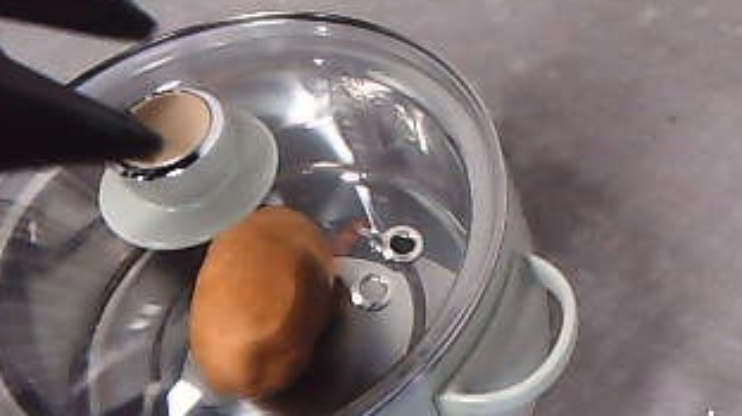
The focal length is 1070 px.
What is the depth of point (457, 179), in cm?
47.2
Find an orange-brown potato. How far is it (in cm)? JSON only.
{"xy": [262, 300], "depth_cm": 45.9}
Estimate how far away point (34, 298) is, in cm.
47.5
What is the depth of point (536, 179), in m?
0.61
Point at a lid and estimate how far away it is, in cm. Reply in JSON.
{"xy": [58, 319], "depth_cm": 49.0}
